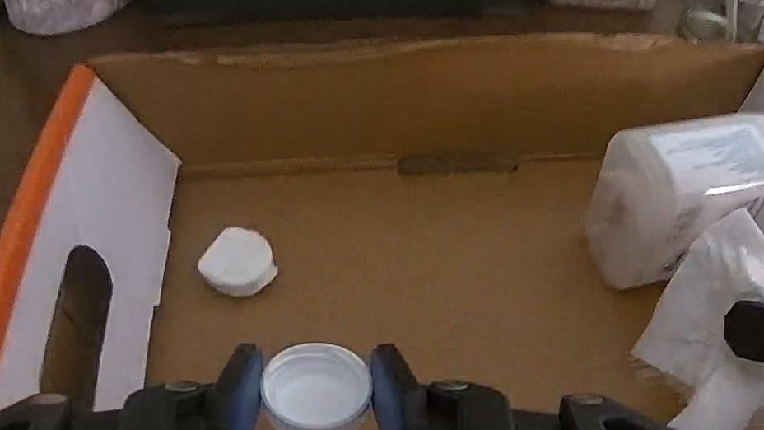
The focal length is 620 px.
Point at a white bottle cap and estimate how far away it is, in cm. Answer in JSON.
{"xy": [317, 392], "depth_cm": 13.2}
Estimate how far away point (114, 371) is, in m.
0.20
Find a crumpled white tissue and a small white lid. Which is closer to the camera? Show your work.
Crumpled white tissue: pixel (711, 317), depth ~ 17.1 cm
Small white lid: pixel (236, 262), depth ~ 24.1 cm
Compare the depths: 17.1 < 24.1
Closer: crumpled white tissue
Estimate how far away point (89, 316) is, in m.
0.20
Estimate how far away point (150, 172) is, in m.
0.26
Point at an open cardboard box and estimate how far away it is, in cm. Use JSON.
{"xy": [381, 67], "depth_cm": 24.8}
